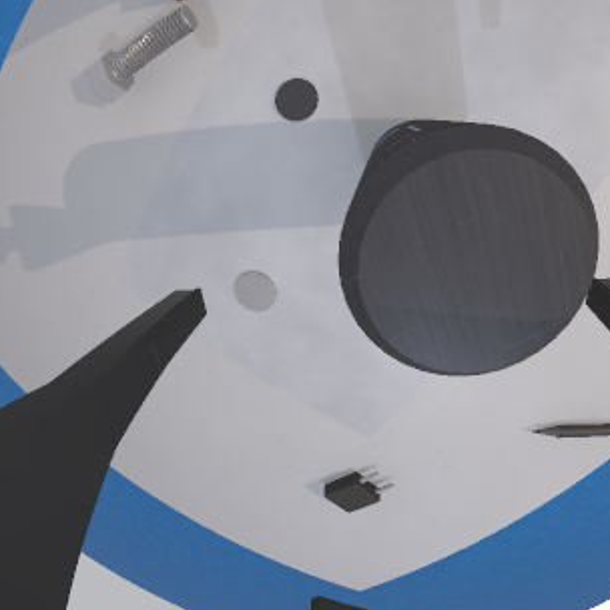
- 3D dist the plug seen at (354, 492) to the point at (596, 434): 19 centimetres
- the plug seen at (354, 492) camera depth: 28 centimetres
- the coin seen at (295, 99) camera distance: 17 centimetres
